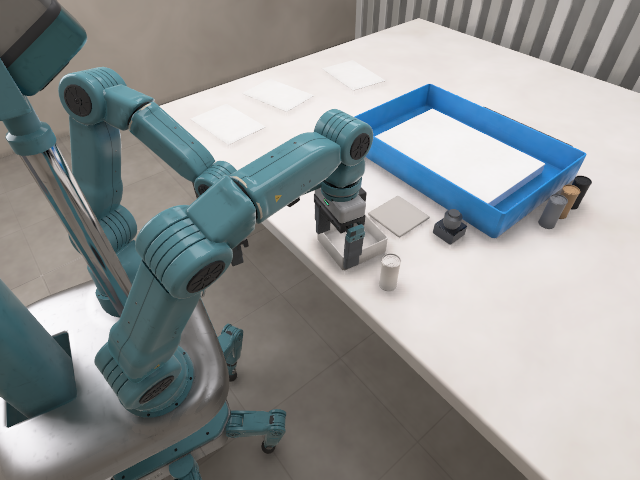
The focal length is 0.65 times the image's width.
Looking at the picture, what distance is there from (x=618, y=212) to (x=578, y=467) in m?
0.735

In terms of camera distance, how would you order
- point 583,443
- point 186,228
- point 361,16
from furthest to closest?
point 361,16 → point 583,443 → point 186,228

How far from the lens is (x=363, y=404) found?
1.509 meters

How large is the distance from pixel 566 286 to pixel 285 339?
1.061 m

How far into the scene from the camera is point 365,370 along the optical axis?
1.601 metres

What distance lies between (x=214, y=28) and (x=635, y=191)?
2849mm

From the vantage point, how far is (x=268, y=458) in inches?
54.66

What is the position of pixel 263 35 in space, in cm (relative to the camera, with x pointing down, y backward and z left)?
(-161.7, -331.9, 44.7)

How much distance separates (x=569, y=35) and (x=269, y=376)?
194.6cm

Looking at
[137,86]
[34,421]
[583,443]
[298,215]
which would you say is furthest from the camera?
[137,86]

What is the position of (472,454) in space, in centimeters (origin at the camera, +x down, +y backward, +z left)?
(70.9, -138.7, -50.4)

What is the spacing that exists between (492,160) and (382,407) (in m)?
0.919

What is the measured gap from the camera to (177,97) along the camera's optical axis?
315.4 centimetres

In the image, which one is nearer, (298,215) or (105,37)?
(298,215)

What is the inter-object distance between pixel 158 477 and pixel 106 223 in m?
0.734

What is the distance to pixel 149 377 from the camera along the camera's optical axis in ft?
2.249

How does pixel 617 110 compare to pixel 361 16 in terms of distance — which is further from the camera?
pixel 361 16

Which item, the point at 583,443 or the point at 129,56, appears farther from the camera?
the point at 129,56

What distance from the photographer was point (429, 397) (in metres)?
1.523

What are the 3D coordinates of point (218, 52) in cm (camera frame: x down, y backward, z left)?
(-141.3, -316.2, 76.5)

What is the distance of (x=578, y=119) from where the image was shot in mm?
1479

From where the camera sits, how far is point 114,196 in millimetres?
926

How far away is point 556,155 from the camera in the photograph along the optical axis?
124.9 centimetres
